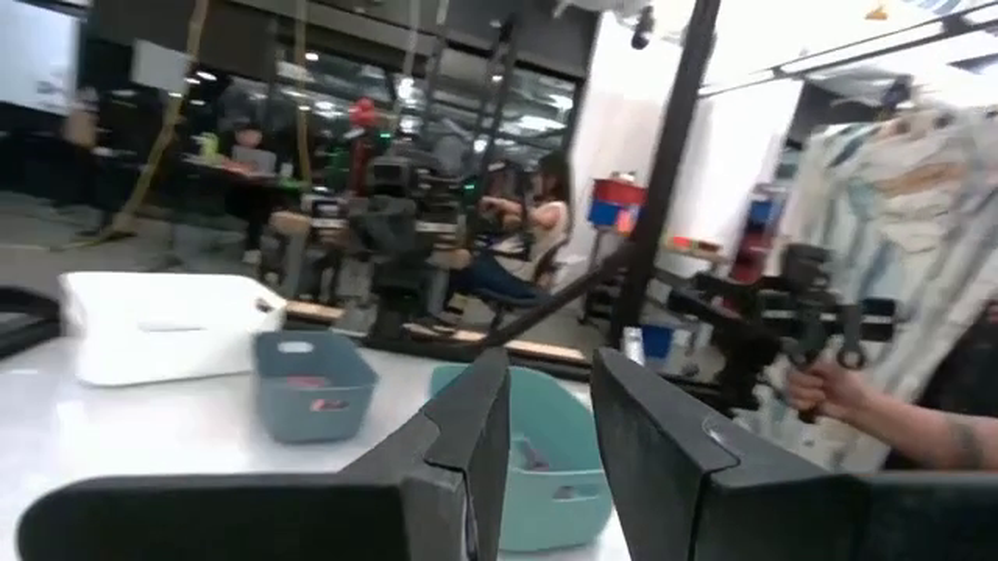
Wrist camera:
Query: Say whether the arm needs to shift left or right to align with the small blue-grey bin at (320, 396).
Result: left
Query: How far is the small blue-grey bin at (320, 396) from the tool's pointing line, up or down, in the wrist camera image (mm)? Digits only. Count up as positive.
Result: -208
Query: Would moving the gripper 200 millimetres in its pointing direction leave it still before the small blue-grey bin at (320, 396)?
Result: yes
